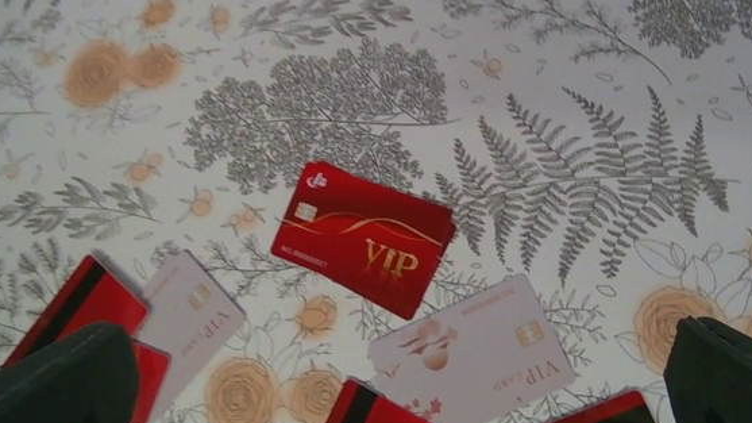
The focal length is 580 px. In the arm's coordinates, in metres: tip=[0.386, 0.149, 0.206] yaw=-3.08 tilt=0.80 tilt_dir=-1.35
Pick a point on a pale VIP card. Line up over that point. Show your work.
Pale VIP card: pixel (470, 362)
Spot straight below the gripper: (478, 353)
Error right in the picture ≈ -0.003 m
Error up in the picture ≈ -0.004 m
Picture right, in the arm's axes = (cos(yaw), sin(yaw)) = (cos(-3.08), sin(-3.08)) = (-0.998, -0.062)
Picture up, in the arm's axes = (-sin(yaw), cos(yaw)) = (0.062, -0.998)
Move = error right × picture right + error up × picture up = -0.003 × (-0.998, -0.062) + (-0.004) × (0.062, -0.998) = (0.003, 0.004) m
Target = tip + move = (0.386, 0.149) + (0.003, 0.004) = (0.389, 0.153) m
Distance to move = √(0.003² + 0.004²) = 0.005 m
Lined up to begin with (within 0.02 m)? 0.005 < 0.02, so yes
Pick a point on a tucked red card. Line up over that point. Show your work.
Tucked red card: pixel (362, 231)
Spot straight below the gripper: (478, 353)
Error right in the picture ≈ -0.056 m
Error up in the picture ≈ 0.061 m
Picture right, in the arm's axes = (cos(yaw), sin(yaw)) = (cos(-3.08), sin(-3.08)) = (-0.998, -0.062)
Picture up, in the arm's axes = (-sin(yaw), cos(yaw)) = (0.062, -0.998)
Move = error right × picture right + error up × picture up = -0.056 × (-0.998, -0.062) + 0.061 × (0.062, -0.998) = (0.060, -0.057) m
Target = tip + move = (0.386, 0.149) + (0.060, -0.057) = (0.446, 0.092) m
Distance to move = √(0.060² + (-0.057)²) = 0.083 m
Lined up to begin with (within 0.02 m)? 0.083 ≥ 0.02, so no
